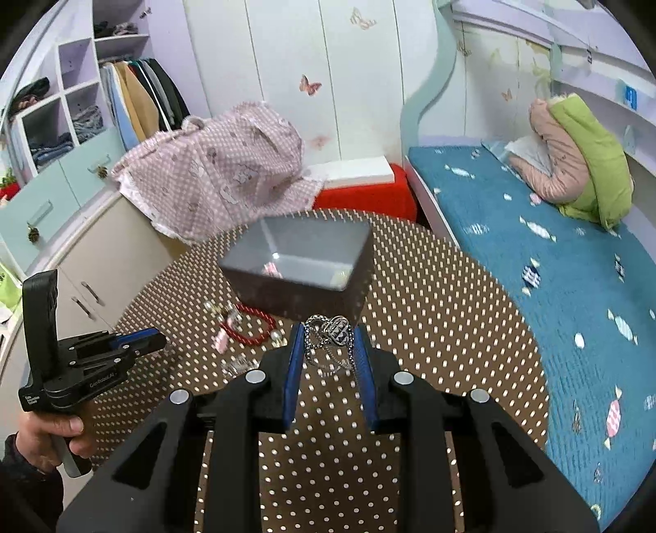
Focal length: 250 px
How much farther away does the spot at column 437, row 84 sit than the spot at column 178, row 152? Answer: Roughly 35.2 centimetres
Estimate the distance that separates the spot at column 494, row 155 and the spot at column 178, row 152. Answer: Roughly 159.1 centimetres
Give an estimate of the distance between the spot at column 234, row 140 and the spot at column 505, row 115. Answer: Roughly 157.4 centimetres
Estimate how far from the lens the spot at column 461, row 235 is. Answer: Roughly 75.0 centimetres
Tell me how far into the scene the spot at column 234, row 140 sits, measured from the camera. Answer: Roughly 84.9 centimetres
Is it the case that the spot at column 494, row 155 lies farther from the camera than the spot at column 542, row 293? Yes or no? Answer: Yes
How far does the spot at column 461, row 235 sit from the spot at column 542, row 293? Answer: Roughly 33.7 centimetres
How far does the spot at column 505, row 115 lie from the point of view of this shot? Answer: Roughly 108.3 centimetres
